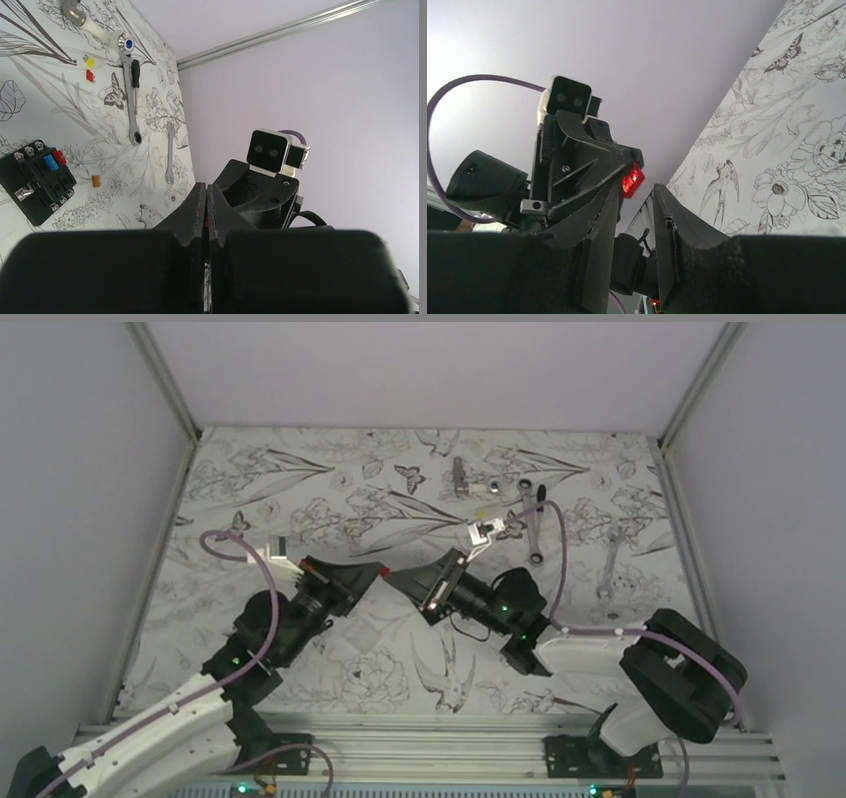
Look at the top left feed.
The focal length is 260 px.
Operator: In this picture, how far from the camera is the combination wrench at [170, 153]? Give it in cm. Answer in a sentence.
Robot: From the viewpoint of this photo, the combination wrench at [170, 153] is 68.1 centimetres away.
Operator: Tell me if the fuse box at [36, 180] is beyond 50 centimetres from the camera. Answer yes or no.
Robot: no
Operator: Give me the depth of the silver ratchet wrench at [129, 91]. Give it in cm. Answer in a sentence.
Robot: The silver ratchet wrench at [129, 91] is at a depth of 54.8 centimetres.
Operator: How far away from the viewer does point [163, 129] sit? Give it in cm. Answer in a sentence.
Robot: Measured from the camera, point [163, 129] is 67.7 centimetres away.
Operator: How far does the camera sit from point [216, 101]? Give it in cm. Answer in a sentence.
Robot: Point [216, 101] appears at a camera distance of 86.7 centimetres.
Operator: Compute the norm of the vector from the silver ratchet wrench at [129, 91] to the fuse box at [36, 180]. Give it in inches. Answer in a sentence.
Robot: The 3D distance between the silver ratchet wrench at [129, 91] and the fuse box at [36, 180] comes to 12.2 inches.
